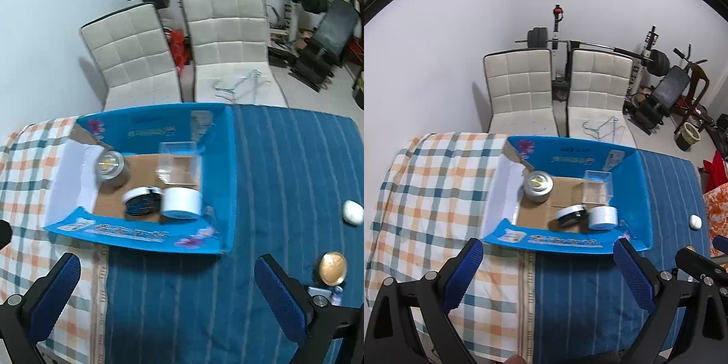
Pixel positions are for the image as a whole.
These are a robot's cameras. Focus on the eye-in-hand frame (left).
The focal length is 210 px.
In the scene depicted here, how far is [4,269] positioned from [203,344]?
1.968 feet

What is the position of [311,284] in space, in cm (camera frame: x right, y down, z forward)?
(24.9, 18.4, 30.5)

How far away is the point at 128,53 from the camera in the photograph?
2.954 ft

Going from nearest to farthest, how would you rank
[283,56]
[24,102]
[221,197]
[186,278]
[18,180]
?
[221,197], [186,278], [18,180], [24,102], [283,56]

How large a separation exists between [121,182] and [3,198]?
18.64 inches

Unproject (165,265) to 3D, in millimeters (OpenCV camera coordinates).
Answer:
(-29, 156, 370)

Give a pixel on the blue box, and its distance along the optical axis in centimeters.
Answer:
(231, 182), 29.4 centimeters

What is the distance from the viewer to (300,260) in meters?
0.328

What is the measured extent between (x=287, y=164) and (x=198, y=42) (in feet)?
2.657

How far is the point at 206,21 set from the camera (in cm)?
76.9

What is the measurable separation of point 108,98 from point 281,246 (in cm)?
106.5

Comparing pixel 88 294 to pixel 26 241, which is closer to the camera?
pixel 88 294

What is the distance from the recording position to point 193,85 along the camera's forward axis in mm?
931

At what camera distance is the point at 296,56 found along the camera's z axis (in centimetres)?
135.4

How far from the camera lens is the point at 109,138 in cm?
44.4

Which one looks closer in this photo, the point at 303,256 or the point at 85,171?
the point at 303,256

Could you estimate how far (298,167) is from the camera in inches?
15.55

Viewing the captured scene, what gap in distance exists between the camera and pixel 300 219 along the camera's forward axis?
0.356m
